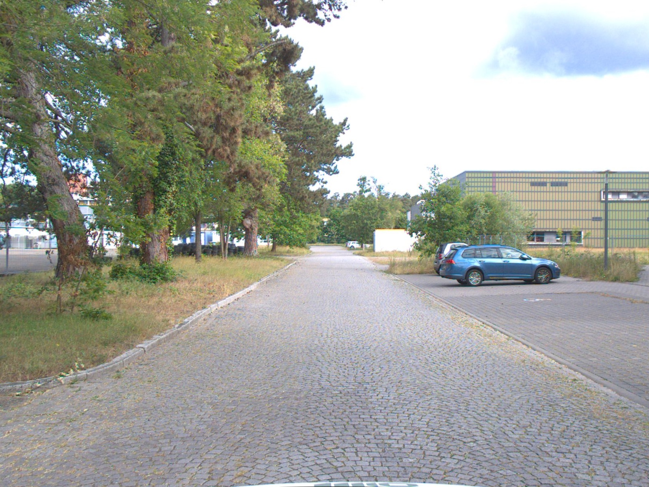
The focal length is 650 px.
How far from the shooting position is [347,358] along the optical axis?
29.2ft

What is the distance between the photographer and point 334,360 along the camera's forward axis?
8.67 metres

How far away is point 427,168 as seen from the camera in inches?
1441

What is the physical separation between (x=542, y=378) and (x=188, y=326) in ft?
23.1

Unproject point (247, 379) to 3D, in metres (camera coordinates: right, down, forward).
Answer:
(-0.89, 1.50, 7.59)

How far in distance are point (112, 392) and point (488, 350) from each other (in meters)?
5.45

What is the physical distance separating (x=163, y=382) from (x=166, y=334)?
138 inches

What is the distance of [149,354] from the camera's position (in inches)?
384

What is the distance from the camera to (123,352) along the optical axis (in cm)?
925

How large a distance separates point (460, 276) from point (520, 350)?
14.6m

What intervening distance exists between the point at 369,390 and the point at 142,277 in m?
12.7

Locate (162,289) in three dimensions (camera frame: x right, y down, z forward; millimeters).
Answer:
(-3757, 1030, 15269)

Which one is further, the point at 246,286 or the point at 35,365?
the point at 246,286

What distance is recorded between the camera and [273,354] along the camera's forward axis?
9135mm

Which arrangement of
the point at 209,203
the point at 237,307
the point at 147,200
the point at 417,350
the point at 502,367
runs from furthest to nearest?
1. the point at 209,203
2. the point at 147,200
3. the point at 237,307
4. the point at 417,350
5. the point at 502,367

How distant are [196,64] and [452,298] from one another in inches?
517

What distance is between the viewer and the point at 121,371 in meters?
8.39

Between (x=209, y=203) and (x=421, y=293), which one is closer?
(x=421, y=293)

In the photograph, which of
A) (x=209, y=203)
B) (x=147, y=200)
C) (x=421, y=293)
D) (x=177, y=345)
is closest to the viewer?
(x=177, y=345)

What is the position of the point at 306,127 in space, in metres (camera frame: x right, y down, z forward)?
(-1.06, -6.64, 39.24)

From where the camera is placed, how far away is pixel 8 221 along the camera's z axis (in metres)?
23.8

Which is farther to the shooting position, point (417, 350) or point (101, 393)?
point (417, 350)

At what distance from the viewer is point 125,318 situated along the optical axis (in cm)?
1163
